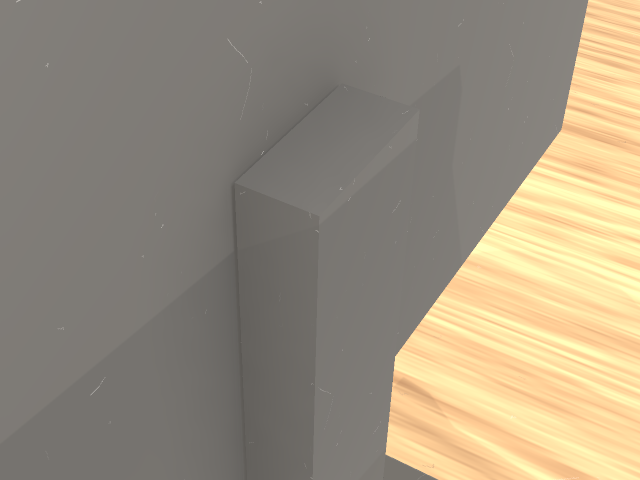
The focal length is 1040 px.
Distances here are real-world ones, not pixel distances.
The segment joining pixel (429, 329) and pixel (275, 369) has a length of 0.32 metres.
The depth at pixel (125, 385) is 0.26 metres.
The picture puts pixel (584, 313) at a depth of 0.63 metres.
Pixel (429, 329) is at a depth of 0.62 metres.
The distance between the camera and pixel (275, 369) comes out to 0.30 metres.
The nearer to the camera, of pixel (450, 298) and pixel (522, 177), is pixel (522, 177).
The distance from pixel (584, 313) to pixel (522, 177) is 0.12 metres.
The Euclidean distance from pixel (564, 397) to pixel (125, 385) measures 0.38 metres.
